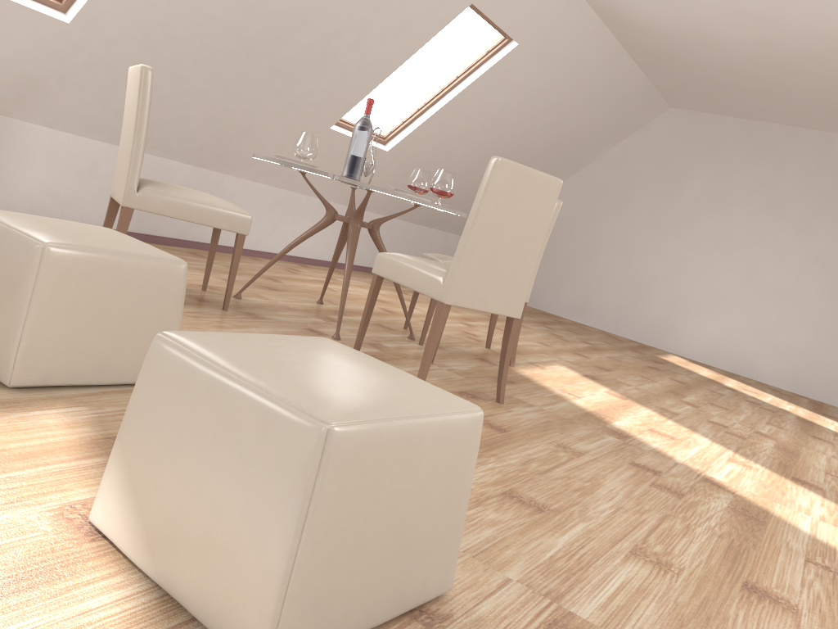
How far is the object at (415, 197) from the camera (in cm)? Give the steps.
Edges: (388, 187), (436, 199)
Real size ≈ 25.0 cm
Size in pixels = √((436 − 388)² + (199 − 187)²) = 49 px
Focal length ≈ 730 px
Depth = focal length × real size / size in pixels = 730 × 25.0 / 49 = 372.4 cm
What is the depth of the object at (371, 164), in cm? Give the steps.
Edges: (379, 127), (368, 183)
Real size ≈ 30.9 cm
Size in pixels = √((379 − 368)² + (183 − 127)²) = 57 px
Depth = focal length × real size / size in pixels = 730 × 30.9 / 57 = 395.7 cm
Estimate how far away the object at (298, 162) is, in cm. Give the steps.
Edges: (274, 160), (319, 167)
Real size ≈ 23.2 cm
Size in pixels = √((319 − 274)² + (167 − 160)²) = 46 px
Depth = focal length × real size / size in pixels = 730 × 23.2 / 46 = 368.2 cm
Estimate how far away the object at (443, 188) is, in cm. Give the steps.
Edges: (440, 168), (440, 204)
Real size ≈ 19.0 cm
Size in pixels = 204 − 168 = 36 px
Depth = focal length × real size / size in pixels = 730 × 19.0 / 36 = 385.3 cm
